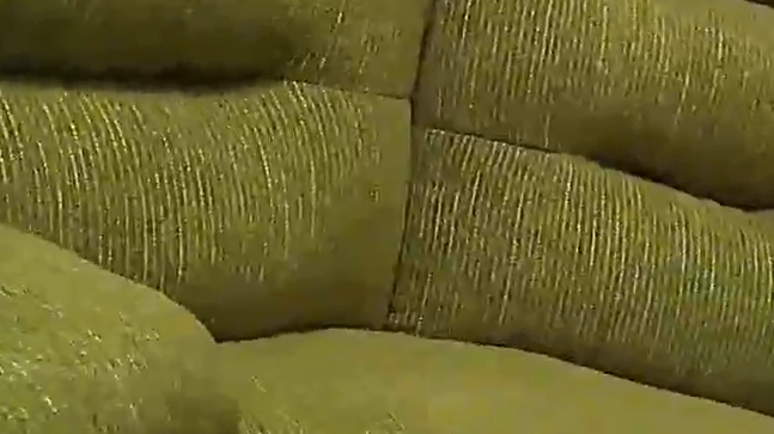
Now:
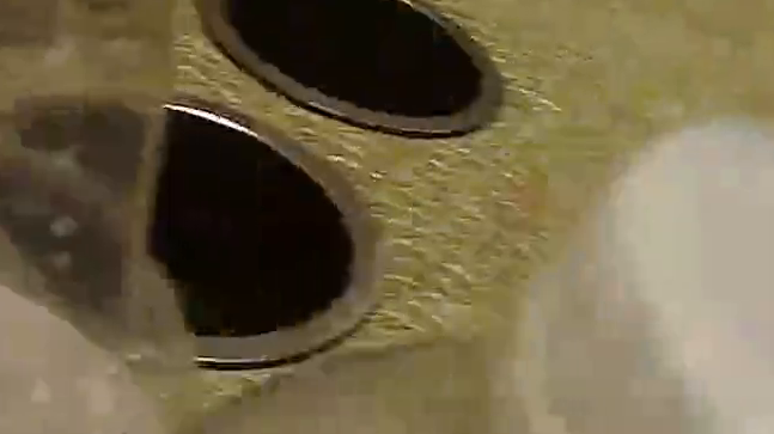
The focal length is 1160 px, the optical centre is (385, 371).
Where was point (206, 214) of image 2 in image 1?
out of view
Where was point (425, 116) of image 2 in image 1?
out of view
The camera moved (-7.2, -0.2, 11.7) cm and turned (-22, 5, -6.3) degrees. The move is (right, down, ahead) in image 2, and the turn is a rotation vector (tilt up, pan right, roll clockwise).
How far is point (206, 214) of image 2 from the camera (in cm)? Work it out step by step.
In image 1: out of view, so can't triangulate
Estimated depth ≈ 33.4 cm
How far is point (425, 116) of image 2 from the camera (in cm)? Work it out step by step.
In image 1: out of view, so can't triangulate
Estimated depth ≈ 37.6 cm
